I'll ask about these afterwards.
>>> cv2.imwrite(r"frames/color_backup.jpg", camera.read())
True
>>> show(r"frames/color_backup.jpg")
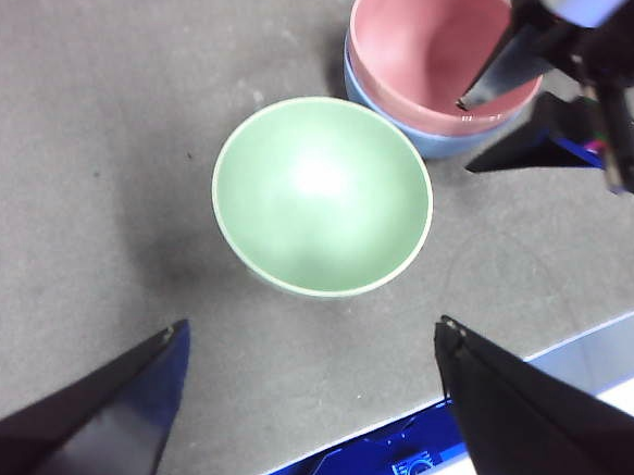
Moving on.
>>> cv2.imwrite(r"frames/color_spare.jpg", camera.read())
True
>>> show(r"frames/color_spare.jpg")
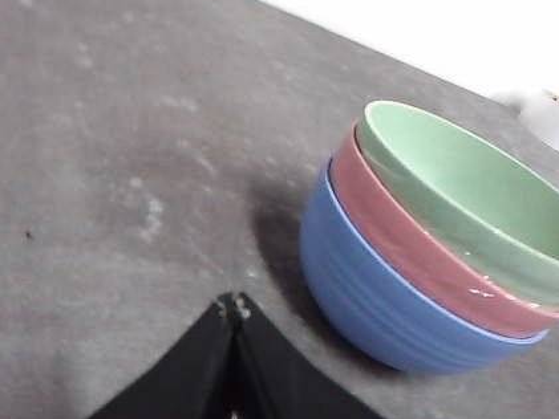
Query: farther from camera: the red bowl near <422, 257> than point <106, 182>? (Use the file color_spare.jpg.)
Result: no
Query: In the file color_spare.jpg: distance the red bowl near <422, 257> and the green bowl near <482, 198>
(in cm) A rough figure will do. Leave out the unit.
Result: 14
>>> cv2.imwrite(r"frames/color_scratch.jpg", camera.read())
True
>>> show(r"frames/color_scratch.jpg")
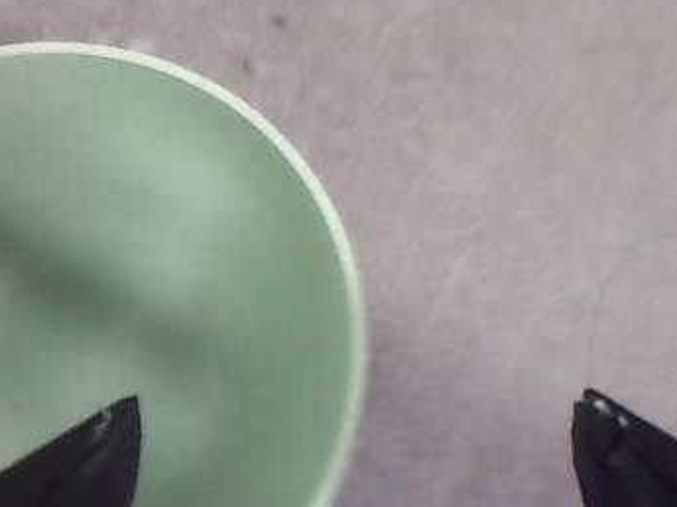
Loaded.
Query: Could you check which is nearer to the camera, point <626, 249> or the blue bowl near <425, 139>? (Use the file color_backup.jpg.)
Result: blue bowl near <425, 139>
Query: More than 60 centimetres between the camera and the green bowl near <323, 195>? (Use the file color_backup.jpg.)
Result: no
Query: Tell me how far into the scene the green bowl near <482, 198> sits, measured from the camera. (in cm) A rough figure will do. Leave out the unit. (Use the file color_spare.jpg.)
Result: 40
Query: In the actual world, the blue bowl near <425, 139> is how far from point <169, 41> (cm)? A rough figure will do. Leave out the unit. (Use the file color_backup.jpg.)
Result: 26
